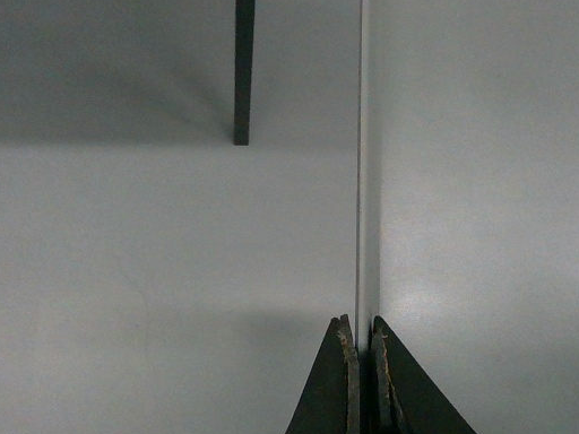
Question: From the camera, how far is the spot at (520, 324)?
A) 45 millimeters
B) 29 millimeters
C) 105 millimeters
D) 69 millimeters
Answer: C) 105 millimeters

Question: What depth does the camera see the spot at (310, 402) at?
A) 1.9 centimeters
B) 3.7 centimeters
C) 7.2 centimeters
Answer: C) 7.2 centimeters

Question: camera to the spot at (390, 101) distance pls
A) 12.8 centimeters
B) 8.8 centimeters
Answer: A) 12.8 centimeters

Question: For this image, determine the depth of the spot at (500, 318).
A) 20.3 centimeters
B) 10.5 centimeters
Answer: B) 10.5 centimeters

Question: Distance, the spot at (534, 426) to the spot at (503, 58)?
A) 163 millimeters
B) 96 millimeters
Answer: B) 96 millimeters

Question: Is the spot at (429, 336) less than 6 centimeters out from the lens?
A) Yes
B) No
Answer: B) No

